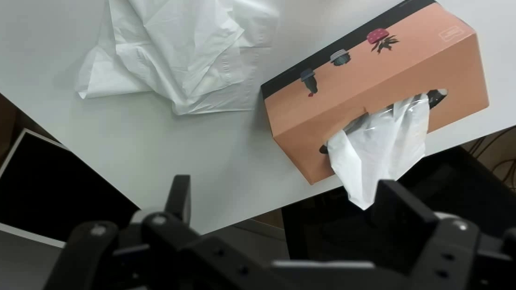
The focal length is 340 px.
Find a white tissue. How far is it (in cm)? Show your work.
Position in the image: (378, 144)
Edges: (339, 179), (429, 115)
Size in the image = √((429 − 339)² + (179 − 115)²) = 110 px
Actual size ≈ 13.1 cm
Depth = focal length × actual size / size in the image = 340 × 13.1 / 110 = 40.5 cm
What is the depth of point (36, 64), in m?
0.49
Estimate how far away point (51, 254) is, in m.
1.30
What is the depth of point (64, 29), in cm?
45.2
